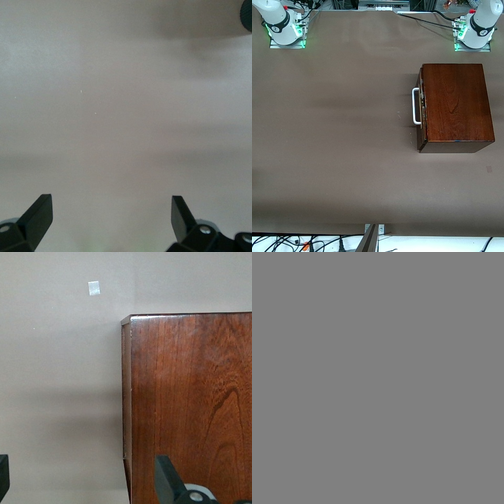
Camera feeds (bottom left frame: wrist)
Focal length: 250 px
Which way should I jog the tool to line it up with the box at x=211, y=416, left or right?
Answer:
right
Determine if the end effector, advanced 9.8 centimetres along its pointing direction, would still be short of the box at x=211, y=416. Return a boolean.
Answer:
true
